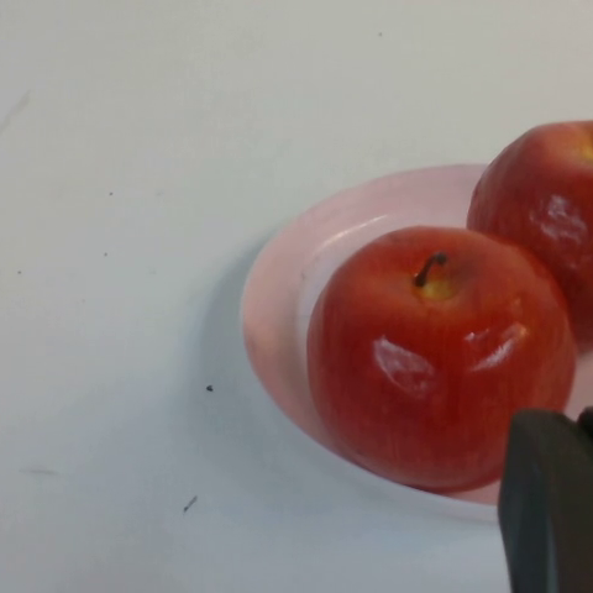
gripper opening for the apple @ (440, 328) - 0.077 metres
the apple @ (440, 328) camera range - 0.201 metres
